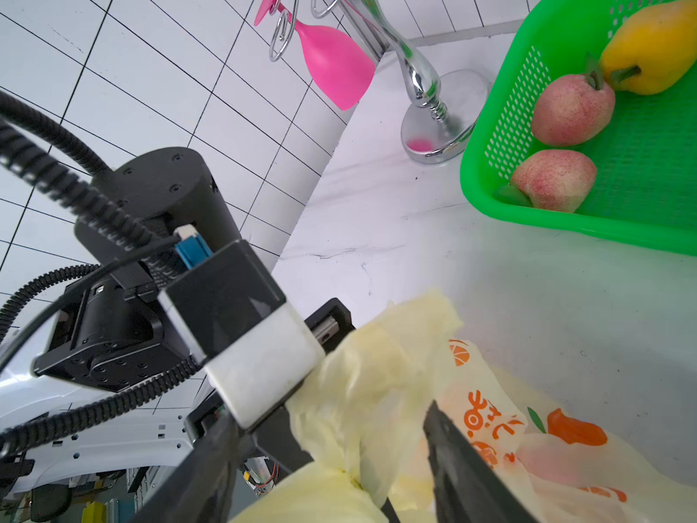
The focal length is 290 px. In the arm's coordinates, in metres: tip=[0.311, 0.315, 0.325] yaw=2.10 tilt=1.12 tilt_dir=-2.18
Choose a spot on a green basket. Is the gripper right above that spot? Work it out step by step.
Green basket: at (677, 153)
Going straight down, the gripper lands at: (530, 430)
Error right in the picture ≈ 0.188 m
Error up in the picture ≈ 0.222 m
Picture right, in the arm's axes = (cos(yaw), sin(yaw)) = (cos(2.10), sin(2.10)) = (-0.505, 0.863)
Picture up, in the arm's axes = (-sin(yaw), cos(yaw)) = (-0.863, -0.505)
Move = error right · picture right + error up · picture up = 0.188 · (-0.505, 0.863) + 0.222 · (-0.863, -0.505) = (-0.287, 0.050) m
New position = tip + move = (0.311, 0.315) + (-0.287, 0.050) = (0.024, 0.365) m
Distance to move = √((-0.287)² + 0.050²) = 0.291 m
Lined up (within 0.02 m)? 0.291 ≥ 0.02, so no
